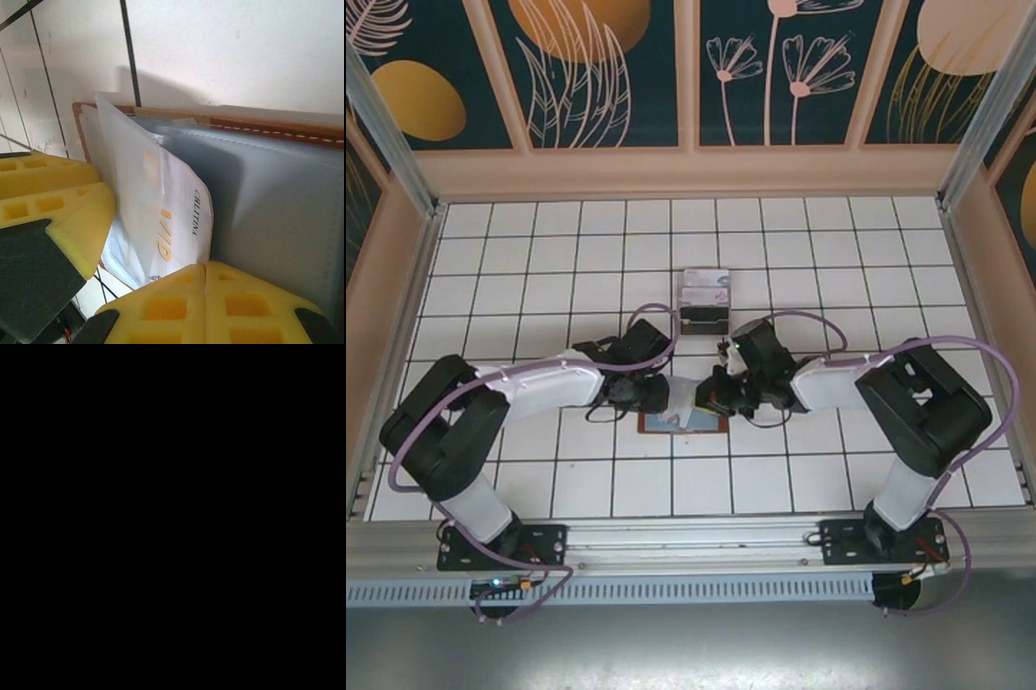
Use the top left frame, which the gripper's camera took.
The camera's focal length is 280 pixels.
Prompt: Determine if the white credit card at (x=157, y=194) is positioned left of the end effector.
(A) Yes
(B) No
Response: A

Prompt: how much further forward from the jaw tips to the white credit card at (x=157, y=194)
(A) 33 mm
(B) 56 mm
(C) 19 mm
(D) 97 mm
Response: C

